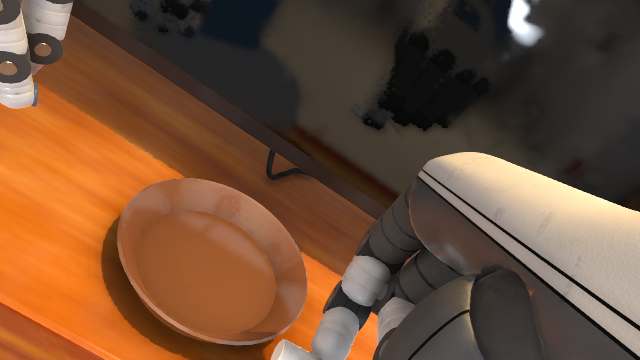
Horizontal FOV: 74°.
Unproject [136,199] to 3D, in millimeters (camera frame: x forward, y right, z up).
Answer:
(306, -132, -14)

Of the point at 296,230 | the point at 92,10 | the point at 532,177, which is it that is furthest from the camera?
the point at 296,230

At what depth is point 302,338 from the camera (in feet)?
1.100

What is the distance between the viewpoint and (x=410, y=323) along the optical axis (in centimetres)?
10.9

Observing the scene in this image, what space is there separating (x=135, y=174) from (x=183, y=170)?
48 millimetres

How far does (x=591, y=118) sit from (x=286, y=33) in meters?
0.225

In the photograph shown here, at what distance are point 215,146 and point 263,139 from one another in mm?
122

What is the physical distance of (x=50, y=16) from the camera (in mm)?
231

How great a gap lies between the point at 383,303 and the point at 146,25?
265 millimetres

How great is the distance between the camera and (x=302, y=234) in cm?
43.1

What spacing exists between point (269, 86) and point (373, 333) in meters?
0.236

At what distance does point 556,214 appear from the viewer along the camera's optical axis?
9.7cm

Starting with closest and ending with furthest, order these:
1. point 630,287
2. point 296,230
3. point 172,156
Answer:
point 630,287, point 172,156, point 296,230

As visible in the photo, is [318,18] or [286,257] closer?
[318,18]

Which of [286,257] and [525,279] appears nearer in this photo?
[525,279]

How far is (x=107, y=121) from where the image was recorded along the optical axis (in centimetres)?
38.6

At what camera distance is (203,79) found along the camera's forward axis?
33.5 centimetres

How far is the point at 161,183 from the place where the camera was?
13.05 inches

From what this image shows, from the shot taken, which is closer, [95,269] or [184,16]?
[95,269]

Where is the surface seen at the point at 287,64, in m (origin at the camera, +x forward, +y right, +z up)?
(0.318, -0.024, 0.086)

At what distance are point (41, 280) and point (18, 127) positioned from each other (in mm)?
138

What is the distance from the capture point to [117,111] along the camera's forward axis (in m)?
0.404

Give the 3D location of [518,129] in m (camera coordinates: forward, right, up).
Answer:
(0.313, 0.146, 0.037)
